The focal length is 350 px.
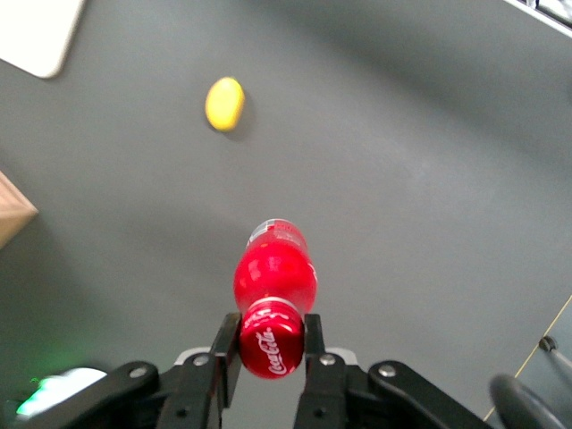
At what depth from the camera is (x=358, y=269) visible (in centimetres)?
60.8

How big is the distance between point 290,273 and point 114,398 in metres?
0.096

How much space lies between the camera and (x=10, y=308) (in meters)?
0.651

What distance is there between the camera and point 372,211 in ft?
1.950

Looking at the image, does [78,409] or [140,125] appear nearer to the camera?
[78,409]

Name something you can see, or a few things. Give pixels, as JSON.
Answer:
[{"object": "coke bottle", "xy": [273, 295]}]

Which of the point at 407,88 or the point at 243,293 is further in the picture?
the point at 407,88

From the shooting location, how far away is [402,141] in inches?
22.76

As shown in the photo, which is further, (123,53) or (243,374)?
(243,374)

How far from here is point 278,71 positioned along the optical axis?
1.884 ft

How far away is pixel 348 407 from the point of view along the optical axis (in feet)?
0.309

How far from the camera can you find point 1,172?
0.619 m

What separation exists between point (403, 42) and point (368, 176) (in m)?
0.225

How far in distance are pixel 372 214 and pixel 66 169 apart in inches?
21.62

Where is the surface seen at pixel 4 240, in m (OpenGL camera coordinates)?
(-0.523, -0.048, -0.624)

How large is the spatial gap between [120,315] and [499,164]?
727 mm

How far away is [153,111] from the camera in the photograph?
0.592 meters

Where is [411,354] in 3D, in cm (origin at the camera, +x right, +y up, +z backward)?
(22.1, -25.4, -62.3)
